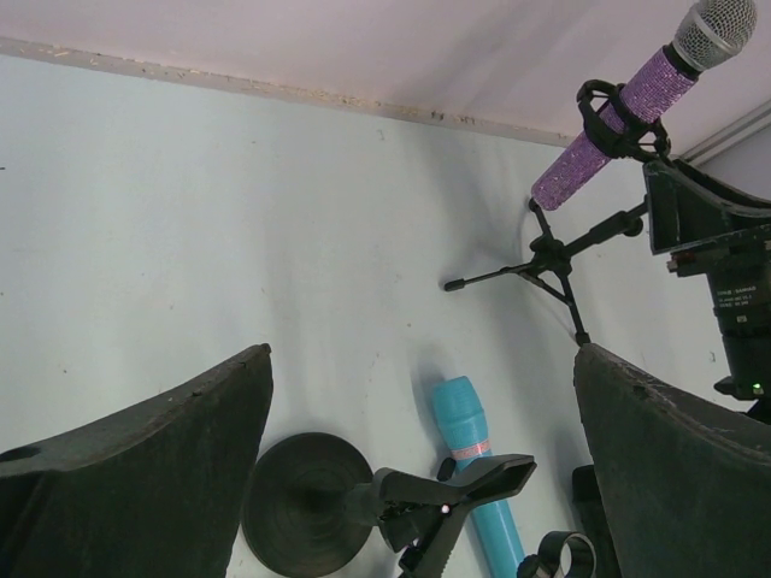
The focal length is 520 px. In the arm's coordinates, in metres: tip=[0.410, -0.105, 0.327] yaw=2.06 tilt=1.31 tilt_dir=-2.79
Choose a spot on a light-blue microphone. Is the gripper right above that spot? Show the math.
Light-blue microphone: pixel (460, 420)
Going straight down, the gripper lands at: (244, 456)
Error right in the picture ≈ 0.179 m
Error up in the picture ≈ 0.035 m
Picture right, in the arm's axes = (cos(yaw), sin(yaw)) = (cos(2.06), sin(2.06)) = (-0.470, 0.883)
Picture up, in the arm's axes = (-sin(yaw), cos(yaw)) = (-0.883, -0.470)
Move = error right × picture right + error up × picture up = 0.179 × (-0.470, 0.883) + 0.035 × (-0.883, -0.470) = (-0.115, 0.142) m
New position = tip + move = (0.410, -0.105) + (-0.115, 0.142) = (0.295, 0.037) m
Distance to move = √((-0.115)² + 0.142²) = 0.183 m
Lined up (within 0.02 m)? 0.183 ≥ 0.02, so no
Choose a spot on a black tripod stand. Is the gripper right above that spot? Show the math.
Black tripod stand: pixel (553, 252)
Going straight down, the gripper lands at: (244, 456)
Error right in the picture ≈ 0.284 m
Error up in the picture ≈ 0.216 m
Picture right, in the arm's axes = (cos(yaw), sin(yaw)) = (cos(2.06), sin(2.06)) = (-0.470, 0.883)
Picture up, in the arm's axes = (-sin(yaw), cos(yaw)) = (-0.883, -0.470)
Move = error right × picture right + error up × picture up = 0.284 × (-0.470, 0.883) + 0.216 × (-0.883, -0.470) = (-0.324, 0.149) m
New position = tip + move = (0.410, -0.105) + (-0.324, 0.149) = (0.086, 0.044) m
Distance to move = √((-0.324)² + 0.149²) = 0.357 m
Lined up (within 0.02 m)? 0.357 ≥ 0.02, so no
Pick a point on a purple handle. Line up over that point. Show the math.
Purple handle: pixel (655, 87)
Going straight down, the gripper lands at: (244, 456)
Error right in the picture ≈ 0.250 m
Error up in the picture ≈ 0.277 m
Picture right, in the arm's axes = (cos(yaw), sin(yaw)) = (cos(2.06), sin(2.06)) = (-0.470, 0.883)
Picture up, in the arm's axes = (-sin(yaw), cos(yaw)) = (-0.883, -0.470)
Move = error right × picture right + error up × picture up = 0.250 × (-0.470, 0.883) + 0.277 × (-0.883, -0.470) = (-0.362, 0.091) m
New position = tip + move = (0.410, -0.105) + (-0.362, 0.091) = (0.048, -0.014) m
Distance to move = √((-0.362)² + 0.091²) = 0.373 m
Lined up before the move (within 0.02 m)? 0.373 ≥ 0.02, so no
